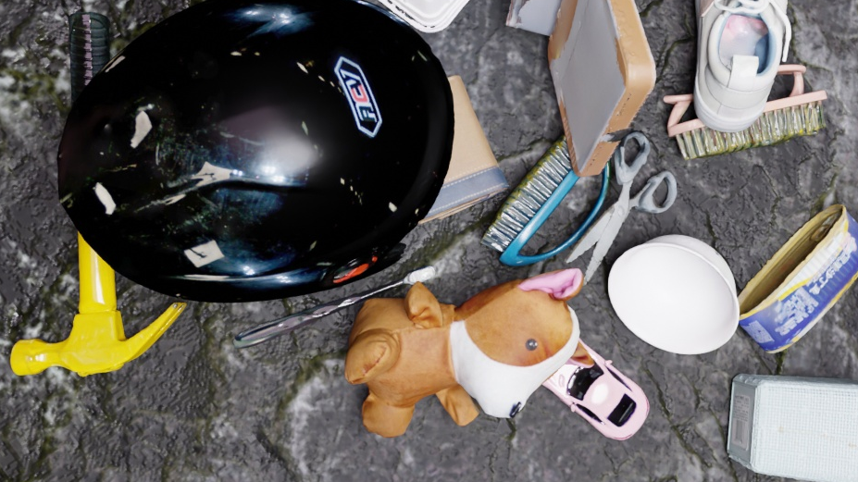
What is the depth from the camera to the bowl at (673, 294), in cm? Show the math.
Edge pixels: (608, 294), (737, 294)
Actual span across the view ≈ 11.5 cm
Span in pixels = 737 − 608 = 129 px
Focal length ≈ 850 px
Depth = focal length × actual span / span in pixels = 850 × 11.5 / 129 = 75.8 cm
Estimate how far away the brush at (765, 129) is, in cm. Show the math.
Edge pixels: (667, 131), (826, 92)
Actual span across the view ≈ 15.2 cm
Span in pixels = √((826 − 667)² + (131 − 92)²) = 164 px
Depth = focal length × actual span / span in pixels = 850 × 15.2 / 164 = 78.8 cm
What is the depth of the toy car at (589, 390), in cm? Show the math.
Edge pixels: (563, 365), (639, 430)
Actual span across the view ≈ 8.8 cm
Span in pixels = √((639 − 563)² + (430 − 365)²) = 100 px
Depth = focal length × actual span / span in pixels = 850 × 8.8 / 100 = 74.8 cm
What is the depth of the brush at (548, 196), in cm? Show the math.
Edge pixels: (610, 161), (520, 266)
Actual span across the view ≈ 12.3 cm
Span in pixels = √((610 − 520)² + (266 − 161)²) = 138 px
Depth = focal length × actual span / span in pixels = 850 × 12.3 / 138 = 75.8 cm
